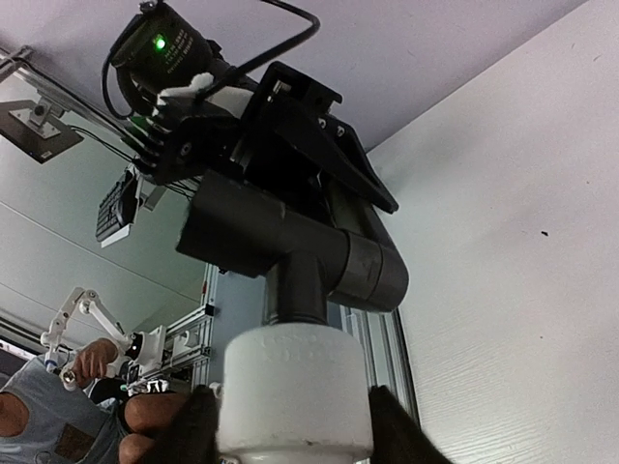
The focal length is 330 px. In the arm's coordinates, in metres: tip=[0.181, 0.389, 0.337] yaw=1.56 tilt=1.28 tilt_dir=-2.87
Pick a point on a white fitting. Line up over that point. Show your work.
White fitting: at (295, 406)
Going straight down, the gripper lands at: (309, 399)
Gap right in the picture ≈ 0.019 m (as if seen from straight overhead; perspective puts the point's pixel left of the landing spot)
Gap up in the picture ≈ -0.008 m
Picture right, in the arm's axes = (cos(yaw), sin(yaw)) = (cos(1.56), sin(1.56)) = (0.011, 1.000)
Picture up, in the arm's axes = (-sin(yaw), cos(yaw)) = (-1.000, 0.011)
Move = gap right × picture right + gap up × picture up = 0.019 × (0.011, 1.000) + (-0.008) × (-1.000, 0.011) = (0.008, 0.019) m
New position = tip + move = (0.181, 0.389) + (0.008, 0.019) = (0.189, 0.408) m
Length of the move = √(0.008² + 0.019²) = 0.021 m
Lined up to begin with (within 0.02 m)? 0.021 ≥ 0.02, so no
